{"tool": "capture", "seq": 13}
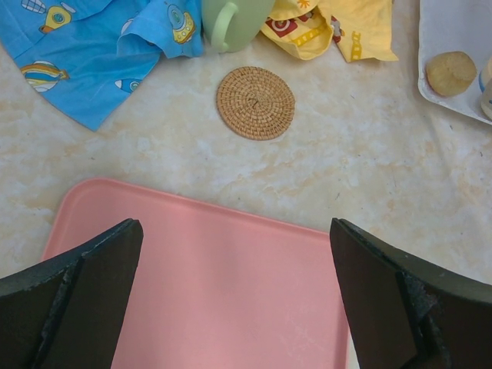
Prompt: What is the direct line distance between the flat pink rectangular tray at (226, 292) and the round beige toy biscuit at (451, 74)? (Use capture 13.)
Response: 16.3 in

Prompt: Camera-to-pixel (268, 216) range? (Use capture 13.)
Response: 14.6 in

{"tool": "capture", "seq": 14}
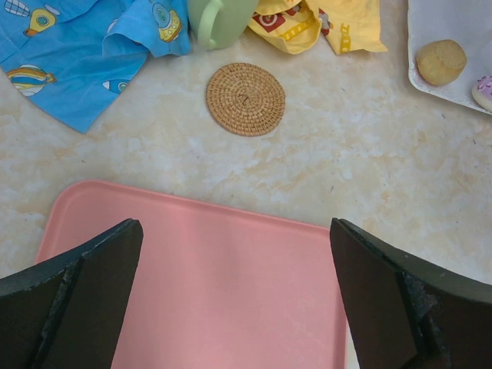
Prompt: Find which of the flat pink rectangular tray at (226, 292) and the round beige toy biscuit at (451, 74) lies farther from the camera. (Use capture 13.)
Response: the round beige toy biscuit

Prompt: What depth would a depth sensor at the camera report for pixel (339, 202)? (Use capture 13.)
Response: 15.7 in

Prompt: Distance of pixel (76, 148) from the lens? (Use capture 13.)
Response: 13.2 in

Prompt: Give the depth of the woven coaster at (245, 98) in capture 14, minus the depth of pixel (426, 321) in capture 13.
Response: 12.7 in

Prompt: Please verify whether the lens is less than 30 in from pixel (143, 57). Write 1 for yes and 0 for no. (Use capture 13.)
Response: 1

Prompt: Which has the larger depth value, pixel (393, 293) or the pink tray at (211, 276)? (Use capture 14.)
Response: the pink tray at (211, 276)

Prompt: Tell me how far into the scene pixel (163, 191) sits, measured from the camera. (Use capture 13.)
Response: 13.7 in

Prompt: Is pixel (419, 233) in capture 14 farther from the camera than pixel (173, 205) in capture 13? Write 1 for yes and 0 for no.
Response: 1

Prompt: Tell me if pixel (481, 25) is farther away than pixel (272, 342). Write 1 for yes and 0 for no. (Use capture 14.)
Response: 1

